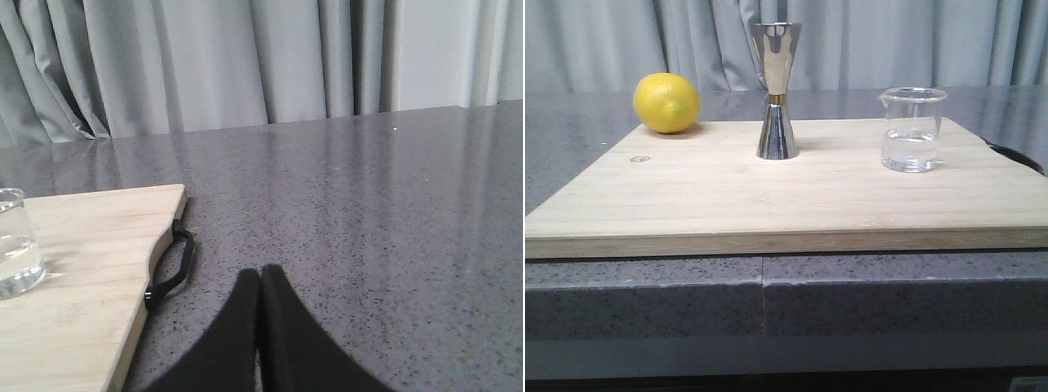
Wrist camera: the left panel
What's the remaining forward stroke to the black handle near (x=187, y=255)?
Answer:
About 17.2 cm along the axis.
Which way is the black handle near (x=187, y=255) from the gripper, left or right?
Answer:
For the black handle near (x=187, y=255), it's left.
